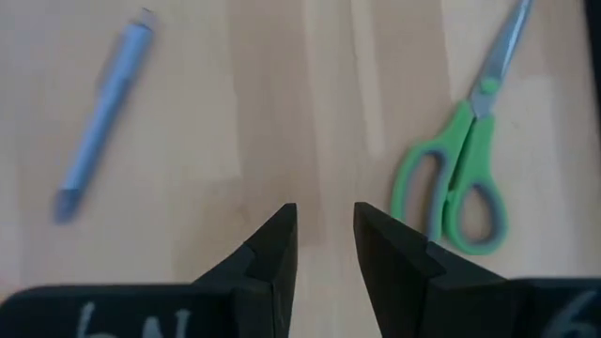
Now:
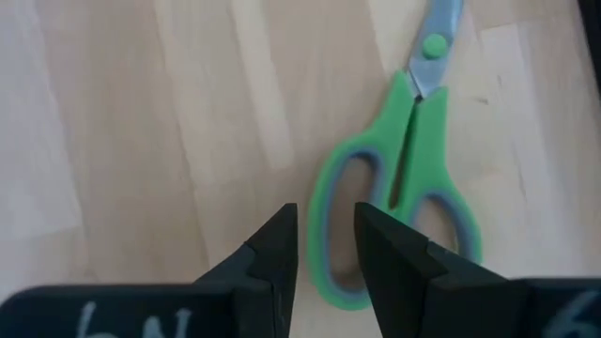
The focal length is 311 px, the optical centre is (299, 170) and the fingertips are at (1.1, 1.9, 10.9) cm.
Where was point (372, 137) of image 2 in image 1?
[441, 141]
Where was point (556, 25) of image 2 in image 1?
[571, 80]
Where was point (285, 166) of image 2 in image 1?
[380, 159]
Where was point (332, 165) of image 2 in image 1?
[413, 158]
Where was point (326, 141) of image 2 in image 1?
[408, 142]
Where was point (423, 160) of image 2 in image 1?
[474, 160]
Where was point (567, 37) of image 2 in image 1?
[580, 88]
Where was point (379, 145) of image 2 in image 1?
[445, 146]
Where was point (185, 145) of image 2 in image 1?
[316, 139]
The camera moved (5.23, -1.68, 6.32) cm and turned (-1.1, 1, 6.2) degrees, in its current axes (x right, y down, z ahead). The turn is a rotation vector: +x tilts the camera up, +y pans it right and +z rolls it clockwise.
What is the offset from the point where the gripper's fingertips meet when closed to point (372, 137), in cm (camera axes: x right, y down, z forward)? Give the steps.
Same point in image 1: (441, 141)
Lens distortion: small
Corrected for the turn = (441, 141) rotated by (1.1, -1, -6.2) degrees = (431, 120)
Shift in x = 431 - 372 = 59 px
Pixels from centre = 431 - 299 = 132 px
Depth = (focal length · move right - pixels from centre · move ahead) / shift = (311 · 5.23 - 132 · 6.32) / 59 = (1626.53 - 834.24) / 59 = 792.29 / 59 = 13.4 cm
Right of the camera = (x - centre x) · depth / focal length = (372 - 299) · 13.4 / 311 = 3.1 cm
Down from the camera = (y - centre y) · depth / focal length = (137 - 170) · 13.4 / 311 = -1.4 cm
From the fingertips = (right, down, depth) - fingertips = (3.1, -1.4, 13.4) - (1.1, 1.9, 10.9) = (2.0, -3.3, 2.5) cm
Between the fingers? no
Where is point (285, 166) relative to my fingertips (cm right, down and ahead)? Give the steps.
Same point in image 1: (380, 159)
Lens distortion: small
Corrected for the turn = (380, 159) rotated by (1.1, -1, -6.2) degrees = (372, 145)
Shift in x = 372 - 285 = 87 px
Pixels from centre = 372 - 299 = 73 px
Depth = (focal length · move right - pixels from centre · move ahead) / shift = (311 · 5.23 - 73 · 6.32) / 87 = (1626.53 - 461.36) / 87 = 1165.17 / 87 = 13.4 cm
Right of the camera = (x - centre x) · depth / focal length = (285 - 299) · 13.4 / 311 = -0.6 cm
Down from the camera = (y - centre y) · depth / focal length = (166 - 170) · 13.4 / 311 = -0.2 cm
From the fingertips = (right, down, depth) - fingertips = (-0.6, -0.2, 13.4) - (1.1, 1.9, 10.9) = (-1.7, -2.1, 2.5) cm
Between the fingers? no
